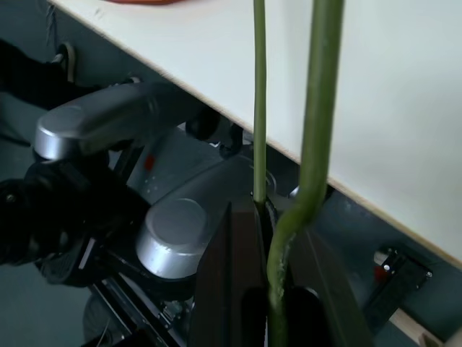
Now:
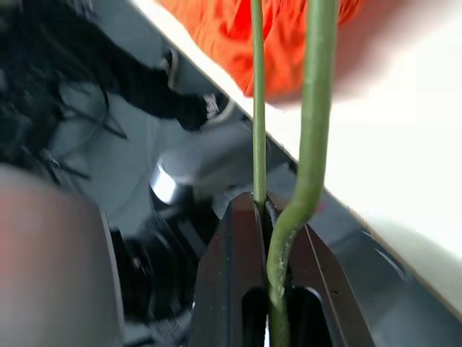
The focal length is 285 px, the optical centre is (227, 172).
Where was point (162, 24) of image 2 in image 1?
out of view
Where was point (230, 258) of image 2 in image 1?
on the gripper
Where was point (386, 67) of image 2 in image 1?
out of view
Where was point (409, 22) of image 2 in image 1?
out of view
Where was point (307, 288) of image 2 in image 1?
on the gripper
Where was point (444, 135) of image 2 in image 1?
out of view
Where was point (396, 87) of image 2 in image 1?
out of view
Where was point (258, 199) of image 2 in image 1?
on the gripper
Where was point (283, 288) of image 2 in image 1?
on the gripper
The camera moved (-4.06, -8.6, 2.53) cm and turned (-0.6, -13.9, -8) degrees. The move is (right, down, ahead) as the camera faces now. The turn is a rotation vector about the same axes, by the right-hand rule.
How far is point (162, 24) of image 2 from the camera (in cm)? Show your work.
In image 1: out of view, so can't triangulate
Depth by eye ≈ 24.8 cm
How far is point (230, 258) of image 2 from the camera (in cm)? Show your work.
In image 1: it moves with the camera, so can't triangulate
Depth by eye ≈ 6.2 cm
